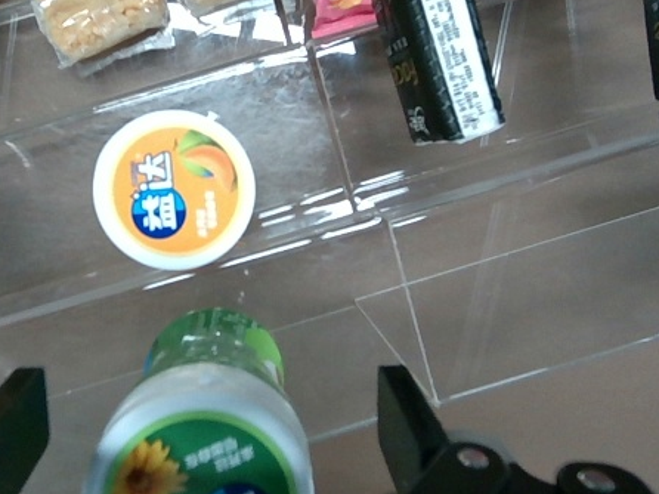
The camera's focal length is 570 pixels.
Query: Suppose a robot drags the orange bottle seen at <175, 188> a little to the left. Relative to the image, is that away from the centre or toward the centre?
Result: away from the centre
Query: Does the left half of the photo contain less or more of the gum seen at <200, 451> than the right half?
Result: more
